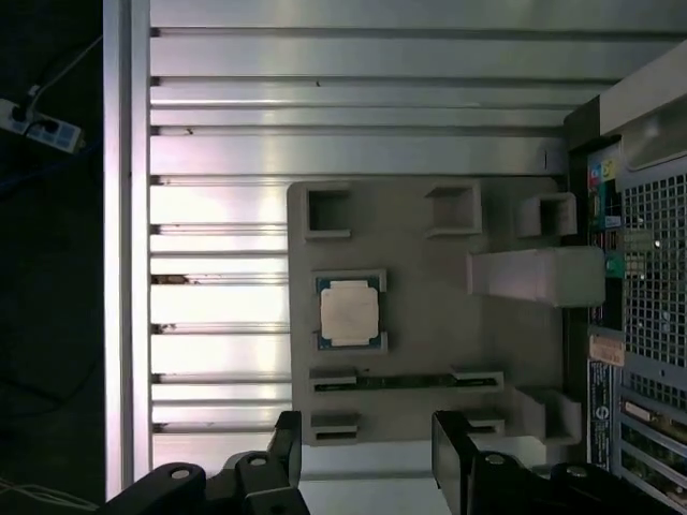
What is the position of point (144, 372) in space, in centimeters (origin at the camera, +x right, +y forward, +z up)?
(-15.7, 33.7, -8.7)

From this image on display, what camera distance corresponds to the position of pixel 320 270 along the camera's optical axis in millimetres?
333

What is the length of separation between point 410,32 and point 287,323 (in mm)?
257

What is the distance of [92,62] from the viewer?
3.755 feet

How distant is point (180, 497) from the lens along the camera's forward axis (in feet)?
0.308

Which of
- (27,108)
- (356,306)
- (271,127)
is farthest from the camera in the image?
(27,108)

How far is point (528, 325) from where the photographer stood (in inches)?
13.34

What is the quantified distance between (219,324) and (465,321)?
196 millimetres

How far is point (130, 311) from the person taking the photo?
0.340m

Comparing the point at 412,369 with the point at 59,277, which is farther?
the point at 59,277

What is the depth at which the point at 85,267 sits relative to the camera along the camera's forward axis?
3.702 feet

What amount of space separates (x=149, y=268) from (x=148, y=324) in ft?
0.146

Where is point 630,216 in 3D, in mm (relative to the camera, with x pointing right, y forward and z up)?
(194, 282, 32)

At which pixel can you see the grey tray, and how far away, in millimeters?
(419, 322), 336 millimeters

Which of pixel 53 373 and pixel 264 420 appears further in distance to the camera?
pixel 53 373

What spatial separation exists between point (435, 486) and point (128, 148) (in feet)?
1.216

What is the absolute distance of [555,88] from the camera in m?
0.346

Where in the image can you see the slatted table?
(322, 106)

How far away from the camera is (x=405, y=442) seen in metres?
0.342
